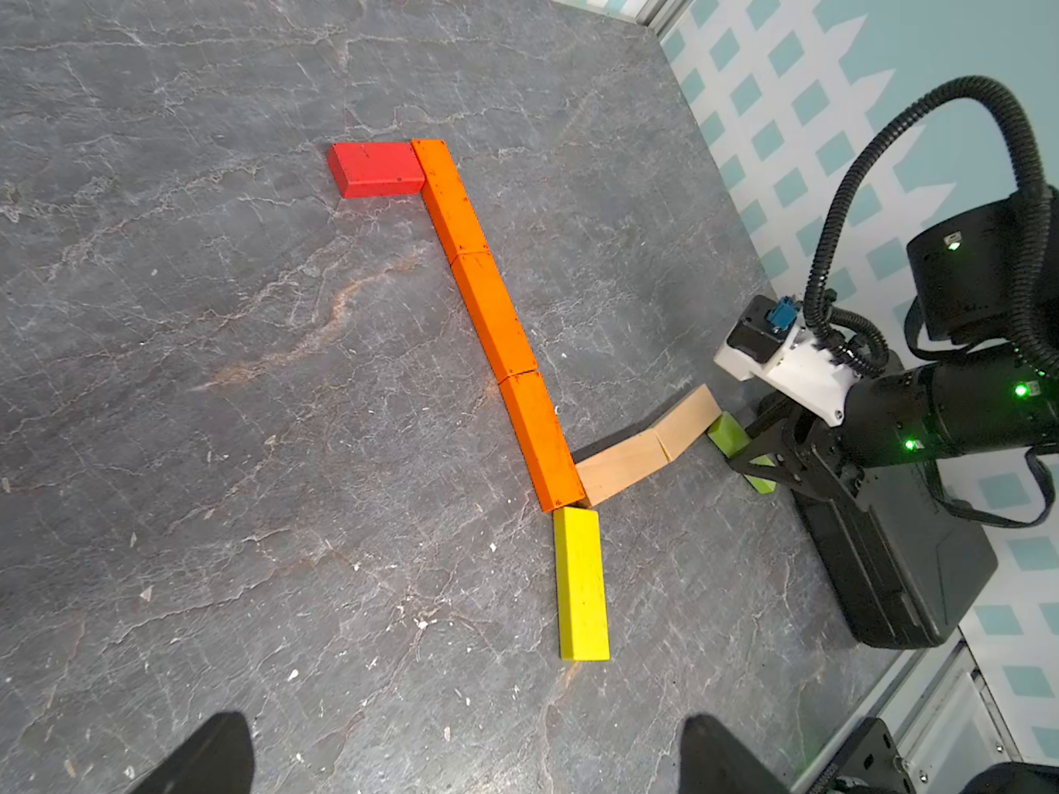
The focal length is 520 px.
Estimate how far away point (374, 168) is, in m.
0.35
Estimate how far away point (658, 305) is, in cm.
48.1
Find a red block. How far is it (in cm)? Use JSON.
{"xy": [373, 169], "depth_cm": 35.0}
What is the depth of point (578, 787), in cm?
30.2
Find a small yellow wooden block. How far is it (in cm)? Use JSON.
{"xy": [580, 559], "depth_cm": 33.6}
